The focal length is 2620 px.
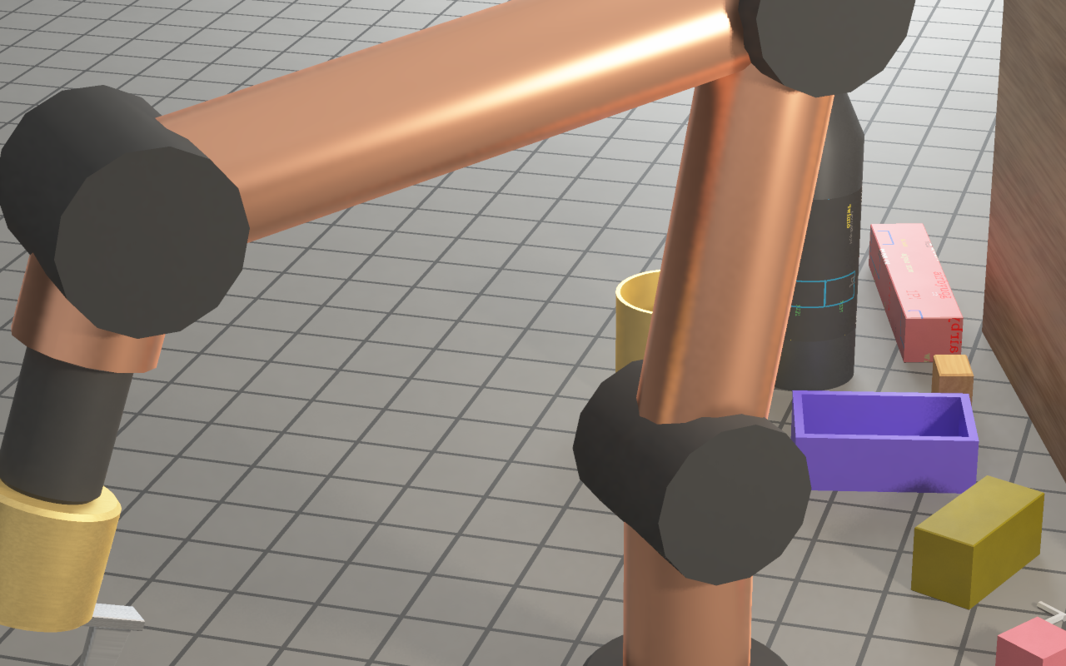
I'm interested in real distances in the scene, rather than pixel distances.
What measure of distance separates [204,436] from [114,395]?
0.612 metres

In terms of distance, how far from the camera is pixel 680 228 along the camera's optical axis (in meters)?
1.374

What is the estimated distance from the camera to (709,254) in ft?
4.469

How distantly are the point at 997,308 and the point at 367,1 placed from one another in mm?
1097

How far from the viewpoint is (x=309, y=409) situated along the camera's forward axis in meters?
1.899

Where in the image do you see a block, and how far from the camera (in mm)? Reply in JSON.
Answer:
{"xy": [952, 375], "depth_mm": 1867}

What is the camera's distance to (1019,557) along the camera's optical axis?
5.454 feet

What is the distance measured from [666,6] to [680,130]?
1170mm

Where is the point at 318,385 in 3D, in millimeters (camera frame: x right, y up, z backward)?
(-159, -39, -1938)

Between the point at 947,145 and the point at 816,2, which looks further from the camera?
the point at 947,145

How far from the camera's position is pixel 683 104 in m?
2.529

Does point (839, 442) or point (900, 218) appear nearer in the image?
point (839, 442)

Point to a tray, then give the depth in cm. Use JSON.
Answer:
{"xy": [886, 440], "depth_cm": 175.5}

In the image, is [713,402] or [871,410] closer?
[713,402]

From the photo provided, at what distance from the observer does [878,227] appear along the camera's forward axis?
2121 millimetres

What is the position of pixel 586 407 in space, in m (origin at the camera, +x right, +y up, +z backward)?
(0.030, -0.041, -1.449)

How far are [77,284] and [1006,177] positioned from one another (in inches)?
36.28

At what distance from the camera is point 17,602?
1.247 metres

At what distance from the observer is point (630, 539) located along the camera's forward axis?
4.717 feet
